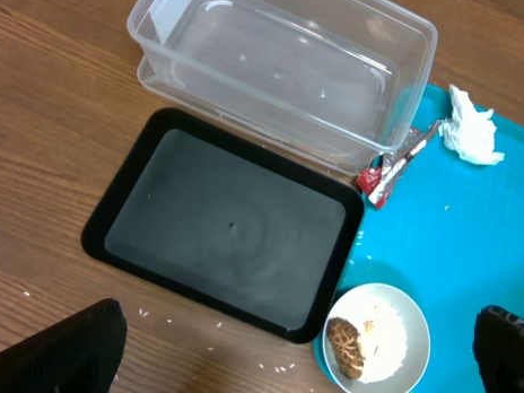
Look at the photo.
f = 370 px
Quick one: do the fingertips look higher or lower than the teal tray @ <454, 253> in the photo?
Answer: The fingertips are lower in the photo.
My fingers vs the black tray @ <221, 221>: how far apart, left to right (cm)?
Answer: It comes to 9.3 centimetres left.
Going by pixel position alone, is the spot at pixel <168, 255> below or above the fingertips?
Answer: In the picture, the spot at pixel <168, 255> is above the fingertips.
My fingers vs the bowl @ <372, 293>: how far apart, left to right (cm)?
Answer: It comes to 8.5 centimetres right.
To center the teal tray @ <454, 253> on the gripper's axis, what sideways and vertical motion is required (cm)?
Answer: It's 20.0 centimetres right and 21.1 centimetres down.
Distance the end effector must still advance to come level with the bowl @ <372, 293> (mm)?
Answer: Approximately 268 millimetres.
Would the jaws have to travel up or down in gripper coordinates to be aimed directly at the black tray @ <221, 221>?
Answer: Move the gripper down.
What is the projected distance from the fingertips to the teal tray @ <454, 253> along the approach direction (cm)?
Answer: 32.3 centimetres in the pointing direction.
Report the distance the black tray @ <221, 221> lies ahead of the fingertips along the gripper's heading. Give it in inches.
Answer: It's 11.8 inches.
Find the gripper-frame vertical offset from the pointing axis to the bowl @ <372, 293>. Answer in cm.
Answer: It's 22.9 centimetres down.
